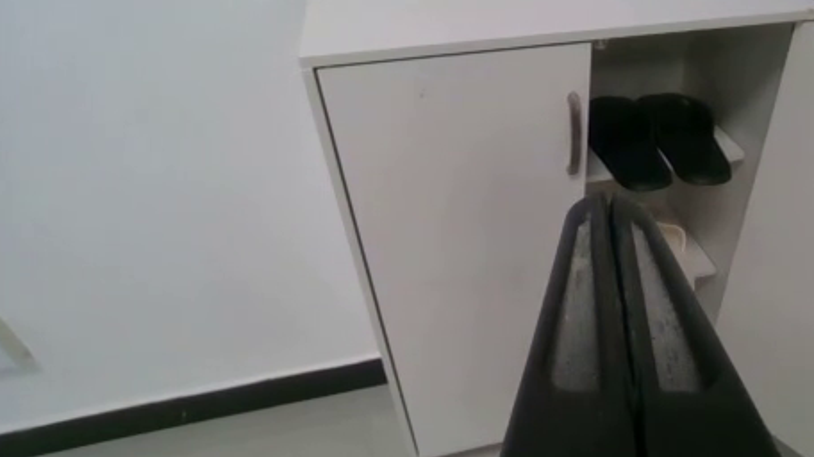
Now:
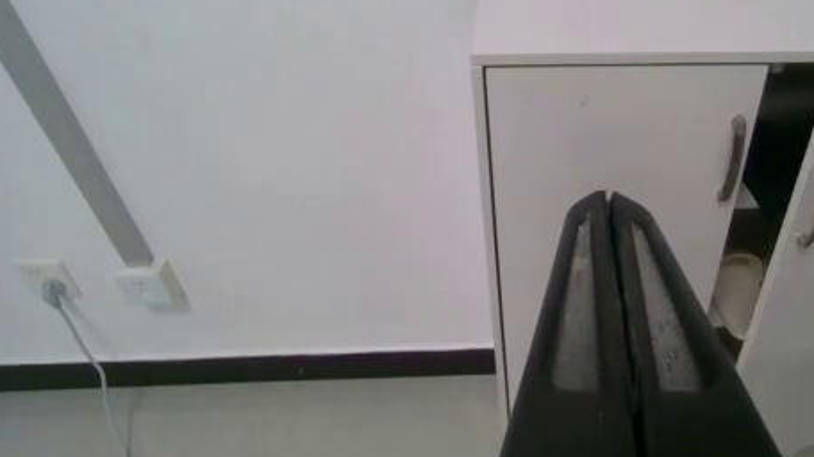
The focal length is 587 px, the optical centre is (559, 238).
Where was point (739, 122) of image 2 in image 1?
[574, 98]
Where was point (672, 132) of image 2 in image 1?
[513, 115]
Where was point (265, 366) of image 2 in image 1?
[141, 416]
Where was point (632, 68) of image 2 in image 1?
[463, 57]
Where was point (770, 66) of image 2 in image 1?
[593, 44]
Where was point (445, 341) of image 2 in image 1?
[339, 358]
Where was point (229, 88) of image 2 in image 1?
[46, 119]
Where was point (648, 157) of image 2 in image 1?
[495, 142]
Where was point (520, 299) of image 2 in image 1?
[394, 297]
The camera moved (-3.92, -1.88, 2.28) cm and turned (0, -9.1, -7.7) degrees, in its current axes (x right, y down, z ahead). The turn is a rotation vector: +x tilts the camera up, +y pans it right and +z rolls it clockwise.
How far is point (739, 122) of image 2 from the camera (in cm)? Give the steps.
In image 1: (574, 98)
Lens distortion: small
With the camera's turn undone = (574, 98) rotated by (0, 9.1, 7.7) degrees = (687, 105)
Shift in x = 687 − 739 = -52 px
Pixels from centre = 687 − 559 = 128 px
Depth = (focal length × move right − pixels from centre × move ahead) ÷ shift = (587 × (-3.92) − 128 × 2.28) ÷ (-52) = (-2301.04 − 291.84) ÷ (-52) = -2592.88 ÷ (-52) = 49.9 cm
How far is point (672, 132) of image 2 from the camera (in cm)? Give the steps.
In image 1: (513, 115)
Lens distortion: small
With the camera's turn undone = (513, 115) rotated by (0, 9.1, 7.7) degrees = (623, 116)
Shift in x = 623 − 672 = -49 px
Pixels from centre = 623 − 559 = 64 px
Depth = (focal length × move right − pixels from centre × move ahead) ÷ shift = (587 × (-3.92) − 64 × 2.28) ÷ (-49) = (-2301.04 − 145.92) ÷ (-49) = -2446.96 ÷ (-49) = 49.9 cm
